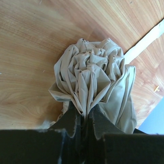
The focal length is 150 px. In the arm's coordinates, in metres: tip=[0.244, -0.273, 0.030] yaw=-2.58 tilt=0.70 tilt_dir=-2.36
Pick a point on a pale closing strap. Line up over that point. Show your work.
Pale closing strap: at (148, 38)
Where the gripper would land: (68, 84)
Gap right in the image ≈ 0.146 m
Gap up in the image ≈ 0.013 m
Image right, in the arm's axes = (cos(yaw), sin(yaw)) = (cos(-2.58), sin(-2.58)) = (-0.846, -0.533)
Image up, in the arm's axes = (-sin(yaw), cos(yaw)) = (0.533, -0.846)
Move = gap right · image right + gap up · image up = 0.146 · (-0.846, -0.533) + 0.013 · (0.533, -0.846) = (-0.117, -0.089) m
Goal = tip + move = (0.244, -0.273) + (-0.117, -0.089) = (0.127, -0.362) m
Distance to move = √((-0.117)² + (-0.089)²) = 0.147 m
Lined up before moving (within 0.02 m)? 0.147 ≥ 0.02, so no
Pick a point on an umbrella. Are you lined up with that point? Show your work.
Umbrella: at (89, 73)
Where the gripper would land: (68, 84)
Gap right in the image ≈ -0.005 m (as if seen from straight overhead; perspective puts the point's pixel right of the landing spot)
Gap up in the image ≈ 0.045 m
Image right, in the arm's axes = (cos(yaw), sin(yaw)) = (cos(-2.58), sin(-2.58)) = (-0.846, -0.533)
Image up, in the arm's axes = (-sin(yaw), cos(yaw)) = (0.533, -0.846)
Move = gap right · image right + gap up · image up = -0.005 · (-0.846, -0.533) + 0.045 · (0.533, -0.846) = (0.028, -0.035) m
Goal = tip + move = (0.244, -0.273) + (0.028, -0.035) = (0.272, -0.308) m
Distance to move = √(0.028² + (-0.035)²) = 0.045 m
Lined up (within 0.02 m)? 0.045 ≥ 0.02, so no
